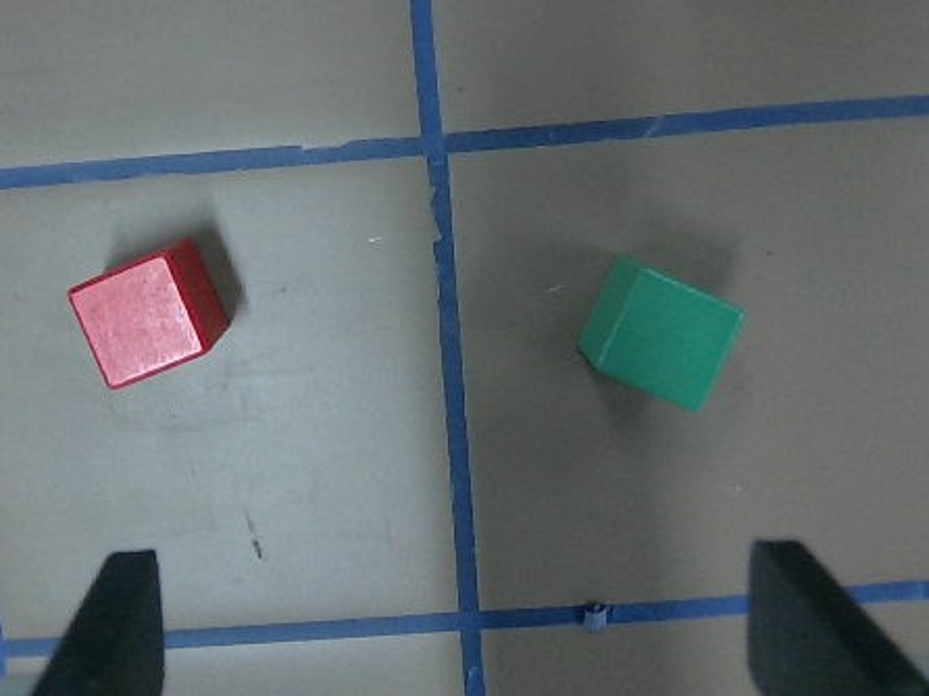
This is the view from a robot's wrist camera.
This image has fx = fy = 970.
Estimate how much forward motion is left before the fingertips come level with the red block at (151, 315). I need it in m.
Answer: 0.255 m
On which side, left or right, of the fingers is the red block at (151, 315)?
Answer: left
